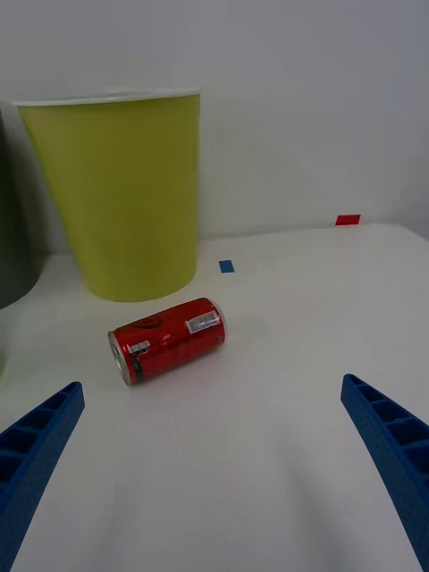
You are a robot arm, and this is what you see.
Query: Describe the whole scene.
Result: A red can lies on its side on a white surface, in front of a tall yellow-green container. Part of a dark container shows at the left edge, and small blue and red marks sit near the back by a plain pale wall. Two blue gripper fingers reach in from the lower left and right.
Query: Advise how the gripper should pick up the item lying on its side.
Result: Close the jaws gently across its narrow middle so the thin metal isn't crushed.
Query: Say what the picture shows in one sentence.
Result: A gripper with blue fingers faces a red can lying on a white surface near a yellow-green container.
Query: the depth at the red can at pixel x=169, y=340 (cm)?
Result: 32
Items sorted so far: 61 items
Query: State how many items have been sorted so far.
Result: So far, 61 items have been sorted.
